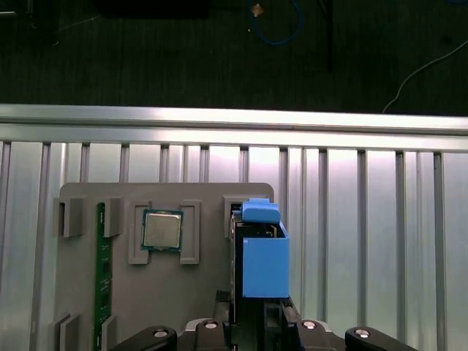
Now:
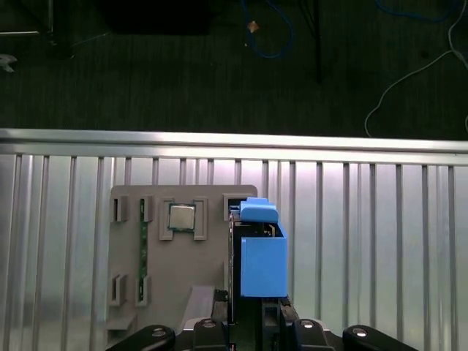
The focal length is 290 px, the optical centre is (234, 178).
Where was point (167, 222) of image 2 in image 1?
[140, 238]
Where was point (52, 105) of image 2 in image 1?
[34, 97]
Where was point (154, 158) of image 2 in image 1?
[123, 144]
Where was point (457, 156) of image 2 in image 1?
out of view
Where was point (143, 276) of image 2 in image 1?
[103, 318]
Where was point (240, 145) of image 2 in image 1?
[248, 125]
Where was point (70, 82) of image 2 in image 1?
[54, 72]
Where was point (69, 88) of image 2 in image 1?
[53, 77]
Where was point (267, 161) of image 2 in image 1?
[286, 148]
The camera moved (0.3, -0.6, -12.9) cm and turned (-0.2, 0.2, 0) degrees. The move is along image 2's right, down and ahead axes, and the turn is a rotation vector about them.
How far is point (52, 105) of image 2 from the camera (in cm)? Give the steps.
In image 1: (34, 97)
Lens distortion: small
With the camera's turn undone = (34, 97) rotated by (0.2, -0.2, 0) degrees = (32, 96)
Shift in x = 32 − 52 = -20 px
Pixels from centre = 32 − 234 = -202 px
Depth = (focal length × move right − pixels from centre × move ahead) ÷ shift = (290 × 0.3 − (-202) × (-12.9)) ÷ (-20) = (87 − 2605.8) ÷ (-20) = -2518.8 ÷ (-20) = 125.9 cm
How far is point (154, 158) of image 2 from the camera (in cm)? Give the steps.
In image 1: (123, 144)
Lens distortion: small
With the camera's turn undone = (123, 144) rotated by (0.2, -0.2, 0) degrees = (122, 143)
Shift in x = 122 − 154 = -32 px
Pixels from centre = 122 − 234 = -112 px
Depth = (focal length × move right − pixels from centre × move ahead) ÷ shift = (290 × 0.3 − (-112) × (-12.9)) ÷ (-32) = (87 − 1444.8) ÷ (-32) = -1357.8 ÷ (-32) = 42.4 cm
